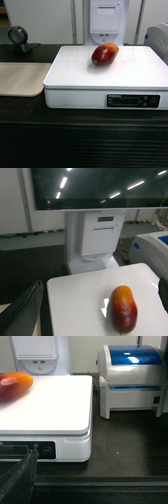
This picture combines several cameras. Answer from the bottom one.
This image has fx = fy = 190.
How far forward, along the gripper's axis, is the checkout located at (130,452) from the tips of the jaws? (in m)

approx. 0.243 meters

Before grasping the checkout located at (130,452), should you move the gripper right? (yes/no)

yes

